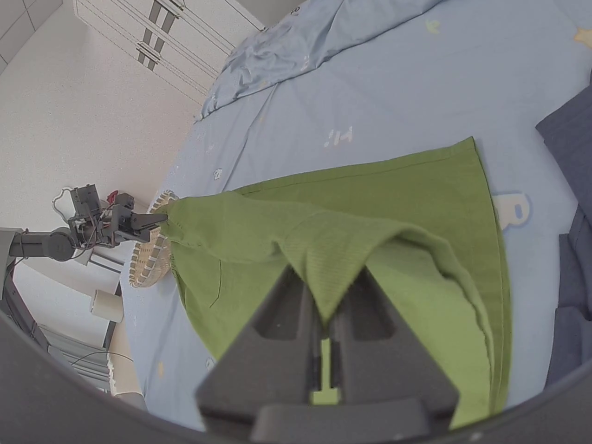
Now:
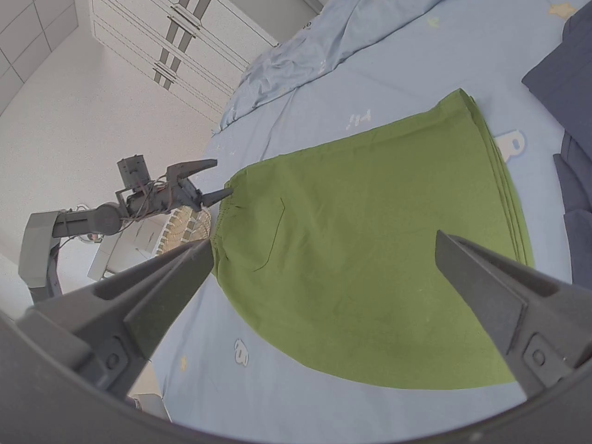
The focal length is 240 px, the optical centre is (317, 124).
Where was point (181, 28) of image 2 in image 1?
[164, 8]
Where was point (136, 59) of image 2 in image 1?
[119, 39]
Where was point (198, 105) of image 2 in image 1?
[183, 86]
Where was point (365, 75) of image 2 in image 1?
[350, 81]
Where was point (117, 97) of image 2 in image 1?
[100, 78]
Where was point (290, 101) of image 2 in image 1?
[271, 98]
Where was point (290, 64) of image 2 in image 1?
[272, 56]
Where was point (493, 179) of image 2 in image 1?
[484, 252]
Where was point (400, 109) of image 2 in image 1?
[386, 134]
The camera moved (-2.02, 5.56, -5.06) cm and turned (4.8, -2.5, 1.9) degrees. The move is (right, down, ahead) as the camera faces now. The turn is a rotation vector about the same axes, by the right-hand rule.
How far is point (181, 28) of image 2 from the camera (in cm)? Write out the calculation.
Match in image 1: (164, 8)
Lens distortion: too large to triangulate
Estimated depth ≈ 145.7 cm
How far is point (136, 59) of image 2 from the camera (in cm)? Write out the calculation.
Match in image 1: (119, 39)
Lens distortion: too large to triangulate
Estimated depth ≈ 193.6 cm
